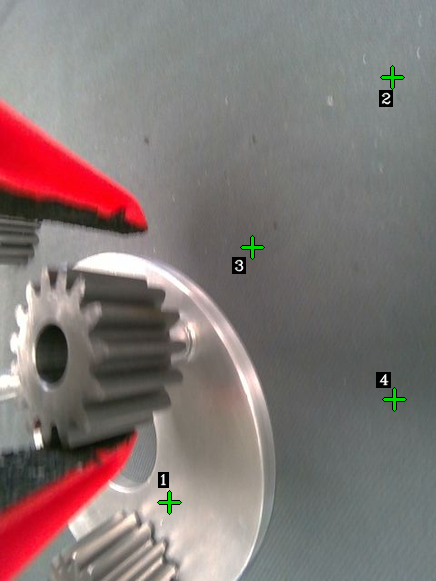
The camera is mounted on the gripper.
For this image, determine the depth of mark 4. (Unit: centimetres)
About 8.9 centimetres
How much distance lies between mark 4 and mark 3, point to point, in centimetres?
About 5.8 centimetres
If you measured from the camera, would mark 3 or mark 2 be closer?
Mark 2
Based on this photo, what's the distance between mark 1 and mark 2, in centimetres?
About 14.5 centimetres
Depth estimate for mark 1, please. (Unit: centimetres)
About 12.4 centimetres
